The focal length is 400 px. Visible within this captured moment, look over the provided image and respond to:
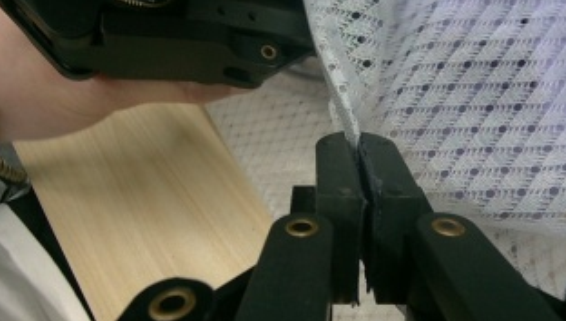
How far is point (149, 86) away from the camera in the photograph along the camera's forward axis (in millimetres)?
142

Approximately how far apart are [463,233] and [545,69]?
15.0 cm

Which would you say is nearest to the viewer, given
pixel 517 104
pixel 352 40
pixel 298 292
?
pixel 298 292

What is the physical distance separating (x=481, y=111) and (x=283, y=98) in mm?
105

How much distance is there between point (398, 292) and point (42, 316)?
0.263m

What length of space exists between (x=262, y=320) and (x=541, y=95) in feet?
0.585

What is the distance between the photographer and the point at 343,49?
0.427ft

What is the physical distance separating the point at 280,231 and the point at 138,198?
19.1 centimetres

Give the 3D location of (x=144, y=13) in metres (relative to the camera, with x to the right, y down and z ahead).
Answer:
(-0.039, -0.041, 0.112)

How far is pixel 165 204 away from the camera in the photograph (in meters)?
0.235

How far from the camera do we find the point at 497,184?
0.542 ft

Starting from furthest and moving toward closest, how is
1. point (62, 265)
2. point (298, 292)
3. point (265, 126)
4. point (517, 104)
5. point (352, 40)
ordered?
point (62, 265), point (265, 126), point (517, 104), point (352, 40), point (298, 292)

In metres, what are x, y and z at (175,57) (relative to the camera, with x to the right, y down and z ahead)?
(-0.032, -0.031, 0.120)

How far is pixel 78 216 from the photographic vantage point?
0.252 m

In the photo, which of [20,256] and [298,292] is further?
[20,256]

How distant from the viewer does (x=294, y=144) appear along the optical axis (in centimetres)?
21.4

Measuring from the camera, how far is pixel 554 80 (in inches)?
6.76

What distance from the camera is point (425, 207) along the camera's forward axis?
2.99 inches

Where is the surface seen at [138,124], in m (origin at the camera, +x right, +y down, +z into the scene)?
(-0.092, -0.024, 0.262)

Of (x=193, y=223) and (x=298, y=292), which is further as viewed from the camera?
(x=193, y=223)

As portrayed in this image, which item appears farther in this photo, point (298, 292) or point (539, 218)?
point (539, 218)

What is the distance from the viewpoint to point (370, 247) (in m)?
0.079

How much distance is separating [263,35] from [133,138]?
0.525 feet
